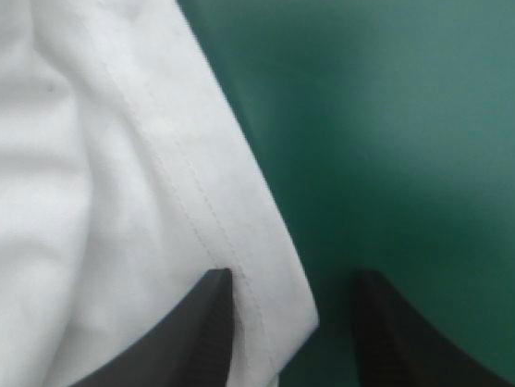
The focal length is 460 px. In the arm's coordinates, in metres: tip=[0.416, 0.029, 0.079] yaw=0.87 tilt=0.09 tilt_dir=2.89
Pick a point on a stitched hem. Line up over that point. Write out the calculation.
Stitched hem: pixel (263, 287)
Spot straight below the gripper: (294, 303)
Error right in the image: about -0.009 m
Error up in the image: about 0.007 m
Image right, in the arm's axes = (cos(yaw), sin(yaw)) = (cos(0.87), sin(0.87)) = (0.645, 0.764)
Image up, in the arm's axes = (-sin(yaw), cos(yaw)) = (-0.764, 0.645)
Move = error right * image right + error up * image up = -0.009 * (0.645, 0.764) + 0.007 * (-0.764, 0.645) = (-0.011, -0.002) m
New position = tip + move = (0.416, 0.029) + (-0.011, -0.002) = (0.405, 0.027) m
Length of the move = sqrt((-0.011)^2 + (-0.002)^2) = 0.011 m
Lined up already (within 0.02 m)? 0.011 < 0.02, so yes
